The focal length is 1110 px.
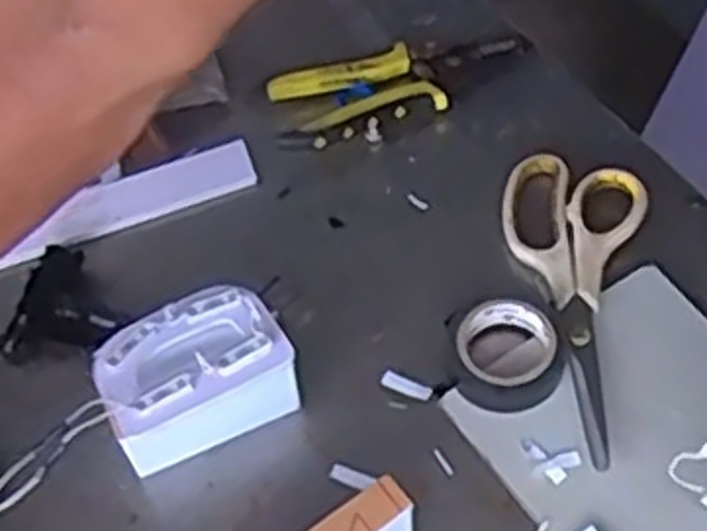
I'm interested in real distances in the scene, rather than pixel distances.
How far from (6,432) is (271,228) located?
16.8 centimetres

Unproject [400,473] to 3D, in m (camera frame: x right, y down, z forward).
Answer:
(0.023, 0.098, 0.532)

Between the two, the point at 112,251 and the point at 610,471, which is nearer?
the point at 610,471

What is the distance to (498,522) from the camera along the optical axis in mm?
514

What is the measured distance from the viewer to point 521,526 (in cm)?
51.1

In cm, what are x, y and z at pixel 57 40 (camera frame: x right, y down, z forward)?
(-9.0, -6.9, 35.3)

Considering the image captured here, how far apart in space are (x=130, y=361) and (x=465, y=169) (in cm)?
22.4

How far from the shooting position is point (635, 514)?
1.646 ft

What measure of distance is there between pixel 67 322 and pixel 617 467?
0.927ft

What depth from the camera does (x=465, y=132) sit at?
25.82 inches

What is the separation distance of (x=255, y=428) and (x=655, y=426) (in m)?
0.193

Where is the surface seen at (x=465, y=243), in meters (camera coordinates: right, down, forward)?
(0.061, -0.012, 0.603)

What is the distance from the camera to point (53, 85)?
1.176 feet

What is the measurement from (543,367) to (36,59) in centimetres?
28.4

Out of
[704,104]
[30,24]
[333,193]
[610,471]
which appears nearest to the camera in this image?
[30,24]

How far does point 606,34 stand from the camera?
5.212ft

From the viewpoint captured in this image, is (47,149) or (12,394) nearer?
(47,149)

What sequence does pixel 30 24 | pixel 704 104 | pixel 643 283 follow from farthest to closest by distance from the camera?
1. pixel 704 104
2. pixel 643 283
3. pixel 30 24

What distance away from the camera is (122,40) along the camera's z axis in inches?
13.73

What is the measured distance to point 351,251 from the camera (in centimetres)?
60.8

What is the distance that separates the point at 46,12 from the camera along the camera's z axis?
13.73 inches

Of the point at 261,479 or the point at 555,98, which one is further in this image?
the point at 555,98

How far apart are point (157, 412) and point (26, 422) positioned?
10.1 cm
